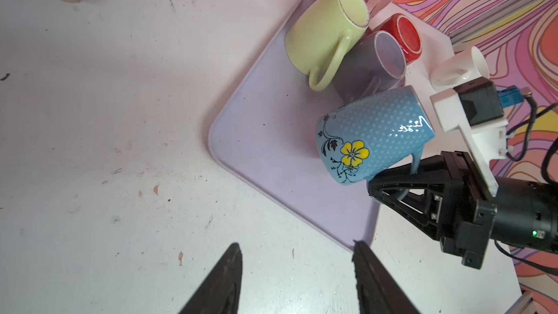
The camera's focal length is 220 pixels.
To end up at the blue mug at pixel (379, 129), does the grey-purple mug at pixel (370, 71) have to move farther from the camera or closer to it?
=> closer
In the camera image, which side of the gripper is the blue mug at pixel (379, 129) on: left or right?
=> right
Against the light green mug at pixel (330, 26), is the blue mug at pixel (379, 129) down or up in the picture?
=> down
Moving the lavender tray at pixel (261, 143) toward the grey-purple mug at pixel (370, 71): up or down, as seen in the picture?
=> up
